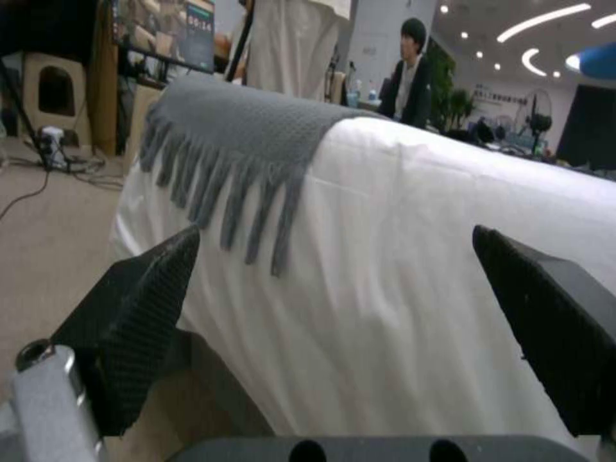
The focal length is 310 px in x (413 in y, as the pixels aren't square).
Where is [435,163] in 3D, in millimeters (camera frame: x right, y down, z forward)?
(111, -44, 281)

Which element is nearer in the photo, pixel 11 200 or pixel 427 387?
pixel 427 387

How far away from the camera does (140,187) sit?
49.5cm

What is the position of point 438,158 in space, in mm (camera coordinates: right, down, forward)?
(114, -47, 282)

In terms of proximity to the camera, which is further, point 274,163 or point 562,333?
point 274,163

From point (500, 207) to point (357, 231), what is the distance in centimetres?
11.9

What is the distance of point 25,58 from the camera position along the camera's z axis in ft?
5.06

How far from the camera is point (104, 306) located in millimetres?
78

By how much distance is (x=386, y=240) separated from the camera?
0.28 metres

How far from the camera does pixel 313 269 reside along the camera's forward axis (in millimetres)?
318

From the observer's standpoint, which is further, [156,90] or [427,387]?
[156,90]

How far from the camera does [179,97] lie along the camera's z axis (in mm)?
466

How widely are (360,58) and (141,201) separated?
312.4 centimetres

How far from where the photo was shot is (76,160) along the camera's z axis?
5.223 feet

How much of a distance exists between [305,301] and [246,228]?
4.04 inches

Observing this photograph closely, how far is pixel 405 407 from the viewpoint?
26.5 cm

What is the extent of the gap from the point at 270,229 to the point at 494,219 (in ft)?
0.71
